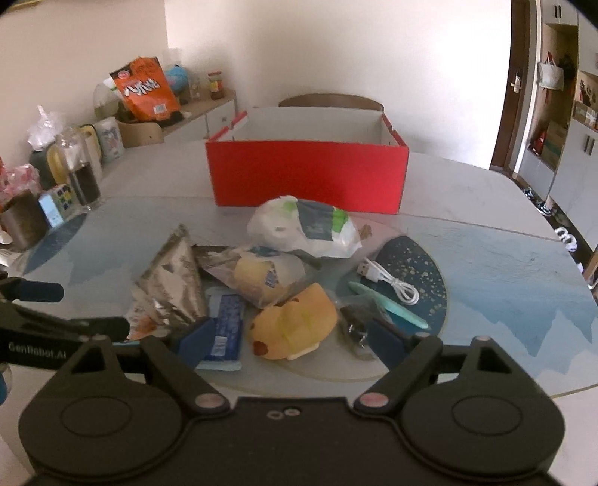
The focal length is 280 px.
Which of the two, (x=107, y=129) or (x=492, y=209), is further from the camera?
(x=107, y=129)

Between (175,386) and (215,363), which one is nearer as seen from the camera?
(175,386)

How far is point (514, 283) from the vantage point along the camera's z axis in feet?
0.919

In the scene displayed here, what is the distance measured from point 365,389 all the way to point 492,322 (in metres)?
0.167

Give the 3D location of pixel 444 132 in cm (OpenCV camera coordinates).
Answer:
(69.7, -57.0, 105.8)

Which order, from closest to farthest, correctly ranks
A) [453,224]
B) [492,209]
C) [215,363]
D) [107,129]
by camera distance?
[215,363], [453,224], [492,209], [107,129]

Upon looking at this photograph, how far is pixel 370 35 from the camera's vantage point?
0.850 metres

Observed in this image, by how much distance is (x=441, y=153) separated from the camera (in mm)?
1127

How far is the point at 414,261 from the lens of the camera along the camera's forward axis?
318 mm

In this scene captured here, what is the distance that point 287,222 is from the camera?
0.262 m

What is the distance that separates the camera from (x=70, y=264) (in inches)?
13.16

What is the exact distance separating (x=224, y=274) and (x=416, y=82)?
1.180 m

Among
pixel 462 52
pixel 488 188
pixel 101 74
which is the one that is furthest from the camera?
pixel 462 52

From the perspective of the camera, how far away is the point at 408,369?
6.8 centimetres

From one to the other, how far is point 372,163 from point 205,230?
0.244 meters

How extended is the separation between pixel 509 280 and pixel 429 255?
0.123m

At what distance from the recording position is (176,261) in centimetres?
22.9

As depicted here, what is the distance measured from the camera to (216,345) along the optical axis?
0.747 ft

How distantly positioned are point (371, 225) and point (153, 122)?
2.522 feet

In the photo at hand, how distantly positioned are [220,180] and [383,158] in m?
0.229

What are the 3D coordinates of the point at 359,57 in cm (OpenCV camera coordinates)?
(27.7, -83.9, 93.0)

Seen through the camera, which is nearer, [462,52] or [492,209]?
[492,209]

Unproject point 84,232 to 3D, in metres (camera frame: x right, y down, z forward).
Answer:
(-0.375, -0.044, 0.396)
